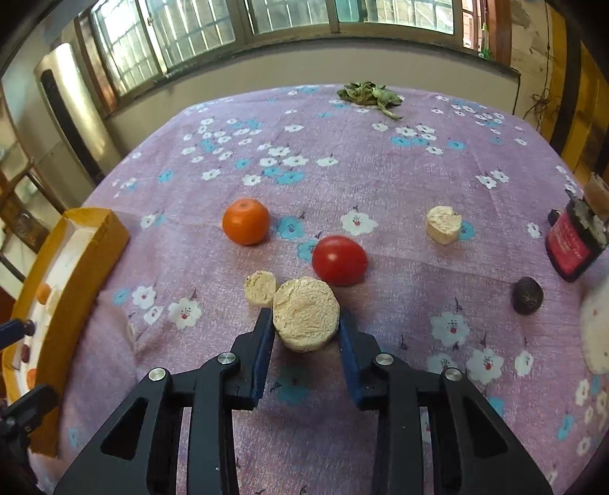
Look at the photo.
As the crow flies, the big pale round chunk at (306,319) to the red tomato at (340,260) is 3.8 cm.
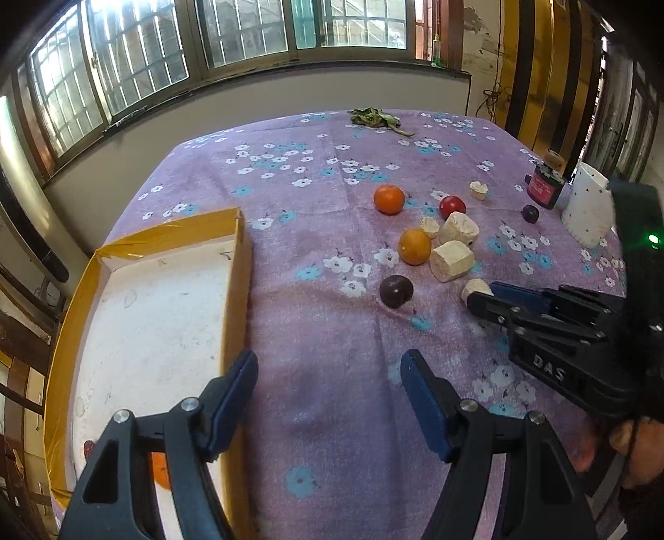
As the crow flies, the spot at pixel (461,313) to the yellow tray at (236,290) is 18.6 cm.
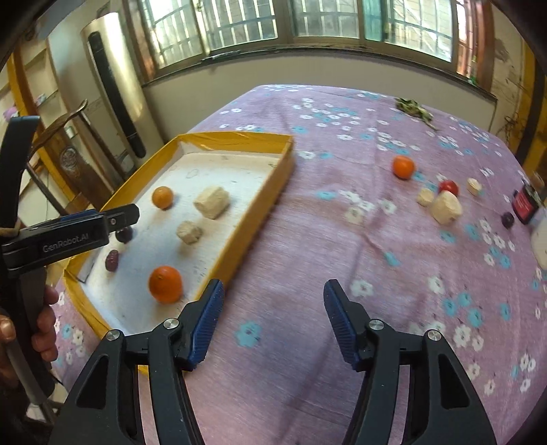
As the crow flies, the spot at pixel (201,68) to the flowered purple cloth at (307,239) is 161.6 cm.
